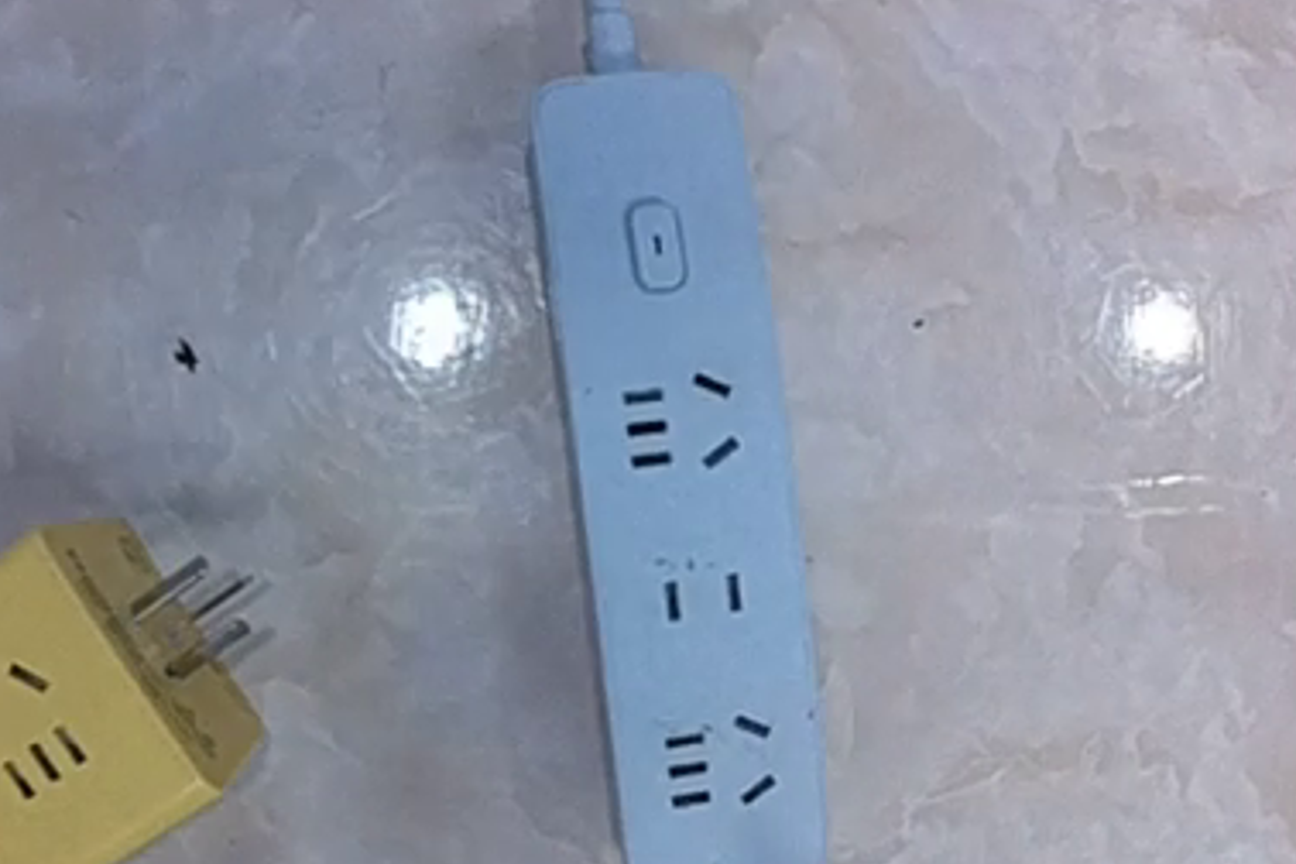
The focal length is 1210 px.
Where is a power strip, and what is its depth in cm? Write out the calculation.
Position in the image: (642, 169)
Edges: (582, 497), (789, 469)
Apparent span = √((789 − 582)² + (497 − 469)²) = 209 px
Physical span ≈ 4.3 cm
Distance = focal length × physical span ÷ apparent span = 1210 × 4.3 ÷ 209 = 24.9 cm
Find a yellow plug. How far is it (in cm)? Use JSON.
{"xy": [53, 718], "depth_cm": 20.7}
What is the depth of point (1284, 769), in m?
0.269
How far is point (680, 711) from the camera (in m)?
0.240
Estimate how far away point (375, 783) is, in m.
0.267
